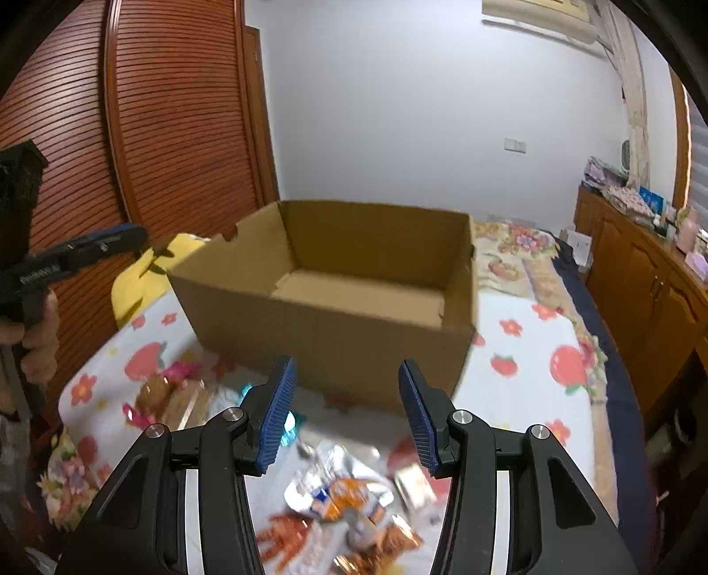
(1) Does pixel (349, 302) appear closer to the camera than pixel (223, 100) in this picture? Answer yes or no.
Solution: Yes
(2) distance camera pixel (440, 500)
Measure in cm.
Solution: 16.3
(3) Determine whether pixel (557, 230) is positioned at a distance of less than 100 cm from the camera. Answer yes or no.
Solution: No
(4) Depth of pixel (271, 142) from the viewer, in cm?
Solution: 210.6
